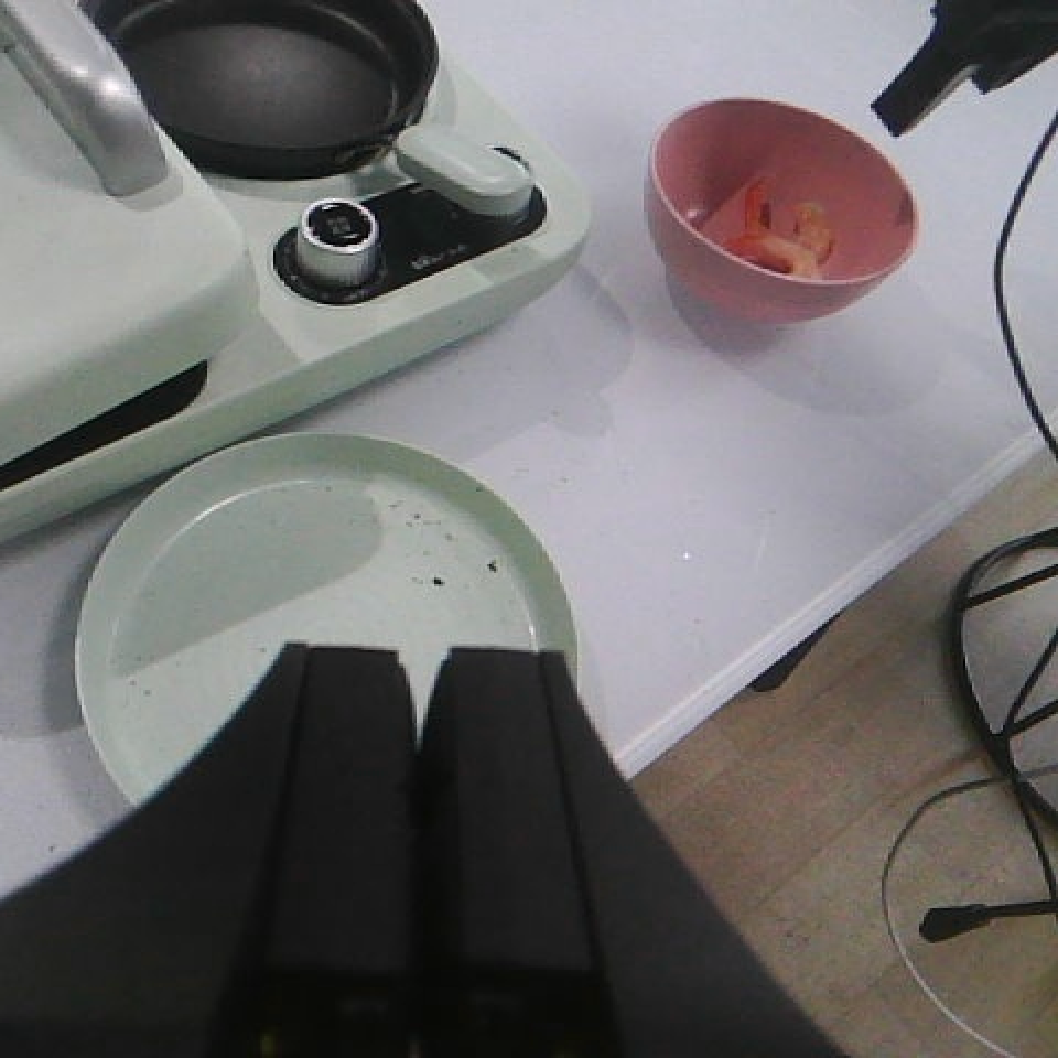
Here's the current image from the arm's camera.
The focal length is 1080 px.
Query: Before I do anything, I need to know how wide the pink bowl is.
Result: 5.3 in
